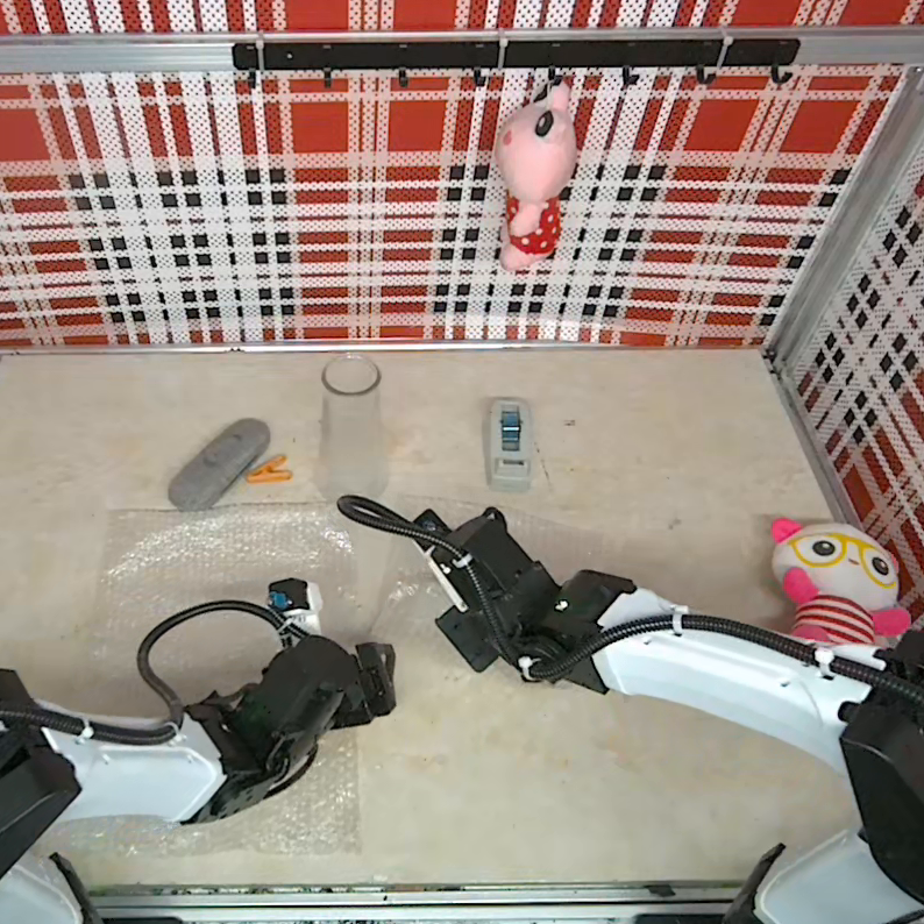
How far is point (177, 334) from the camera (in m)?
1.284
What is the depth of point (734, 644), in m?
0.536
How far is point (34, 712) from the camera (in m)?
0.499
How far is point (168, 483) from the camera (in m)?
1.079
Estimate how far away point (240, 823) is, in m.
0.822
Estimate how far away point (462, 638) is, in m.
0.794
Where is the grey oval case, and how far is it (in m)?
(213, 471), 1.061 m
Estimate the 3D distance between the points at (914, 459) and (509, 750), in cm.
59.1
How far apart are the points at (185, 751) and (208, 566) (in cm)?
41.1
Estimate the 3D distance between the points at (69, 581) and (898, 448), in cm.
100.0
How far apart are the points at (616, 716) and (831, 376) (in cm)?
59.9
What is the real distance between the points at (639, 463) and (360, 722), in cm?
53.9
